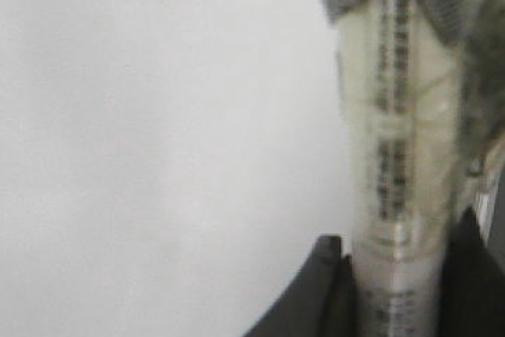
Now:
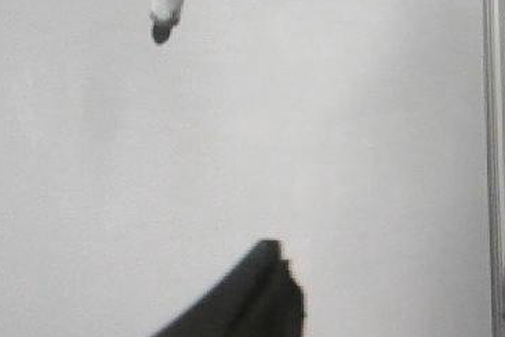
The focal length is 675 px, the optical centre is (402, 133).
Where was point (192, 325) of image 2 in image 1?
on the gripper
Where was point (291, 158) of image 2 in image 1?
out of view
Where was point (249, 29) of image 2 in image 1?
out of view
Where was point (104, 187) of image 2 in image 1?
out of view
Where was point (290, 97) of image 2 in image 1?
out of view
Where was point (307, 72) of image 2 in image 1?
out of view
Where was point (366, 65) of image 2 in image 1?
out of view
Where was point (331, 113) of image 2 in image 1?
out of view
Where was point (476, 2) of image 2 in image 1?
out of view
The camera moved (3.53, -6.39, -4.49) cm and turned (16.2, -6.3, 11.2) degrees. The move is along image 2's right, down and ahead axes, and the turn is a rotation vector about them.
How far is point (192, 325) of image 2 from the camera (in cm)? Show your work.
Same point in image 1: it moves with the camera, so can't triangulate
Estimated depth ≈ 8.9 cm
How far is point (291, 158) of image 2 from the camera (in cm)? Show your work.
Same point in image 1: out of view, so can't triangulate
Estimated depth ≈ 31.6 cm
